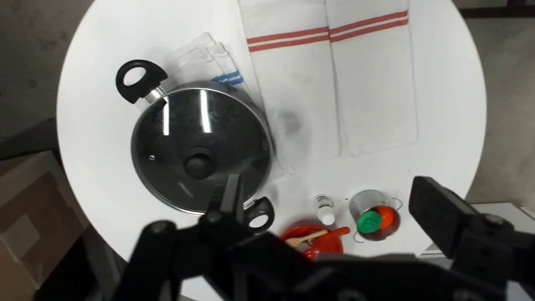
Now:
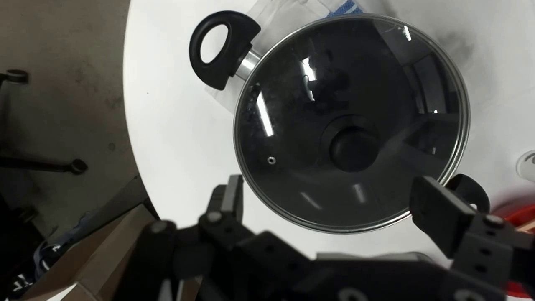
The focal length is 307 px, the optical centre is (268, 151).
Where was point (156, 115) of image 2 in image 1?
[83, 96]
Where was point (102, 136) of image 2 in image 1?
[25, 70]
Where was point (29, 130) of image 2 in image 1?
out of view
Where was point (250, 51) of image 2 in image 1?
[158, 87]
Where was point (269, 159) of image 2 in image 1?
[150, 156]
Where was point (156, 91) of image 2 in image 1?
[88, 79]
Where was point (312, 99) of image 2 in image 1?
[186, 130]
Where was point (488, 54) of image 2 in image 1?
[309, 131]
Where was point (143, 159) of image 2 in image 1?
[63, 123]
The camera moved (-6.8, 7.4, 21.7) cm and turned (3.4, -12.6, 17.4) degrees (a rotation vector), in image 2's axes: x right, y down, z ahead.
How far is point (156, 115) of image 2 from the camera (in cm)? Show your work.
In image 1: (83, 96)
Lens distortion: small
With the camera's turn undone = (83, 96) rotated by (-3.4, 12.6, -17.4) degrees = (161, 161)
Parallax in y = 161 - 115 = 46 px
Pixels from centre = 161 - 151 = 10 px
Depth = (focal length * move down - pixels from centre * move ahead) / parallax = (307 * 7.4 - 10 * 21.7) / 46 = (2271.8 - 217) / 46 = 2054.8 / 46 = 44.7 cm
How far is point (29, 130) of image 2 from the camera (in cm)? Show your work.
In image 1: out of view, so can't triangulate
Estimated depth ≈ 119.5 cm
